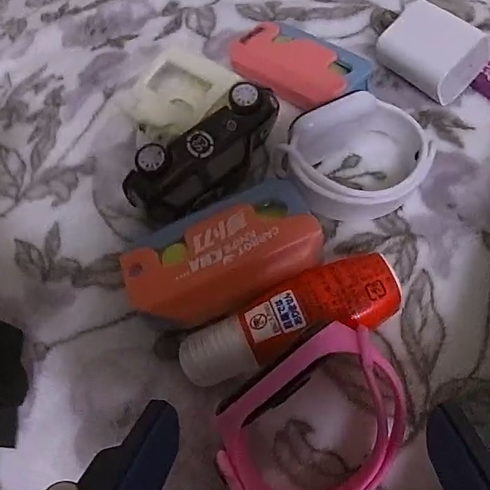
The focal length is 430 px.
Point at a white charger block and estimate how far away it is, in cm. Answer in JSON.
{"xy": [435, 54], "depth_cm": 17.2}
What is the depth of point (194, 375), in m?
0.137
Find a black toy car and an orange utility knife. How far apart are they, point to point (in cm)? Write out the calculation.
Black toy car: at (207, 148), depth ≈ 15.3 cm
Orange utility knife: at (221, 257), depth ≈ 14.1 cm
Gap across the image ≈ 4.3 cm
Depth gap = 15.3 - 14.1 = 1.2 cm
Straight-line distance = √(gap across the image² + depth gap²) = √(4.3² + 1.2²) = 4.5 cm
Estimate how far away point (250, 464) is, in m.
0.129
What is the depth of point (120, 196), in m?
0.181
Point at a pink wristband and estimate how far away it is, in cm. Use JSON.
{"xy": [327, 443], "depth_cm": 13.6}
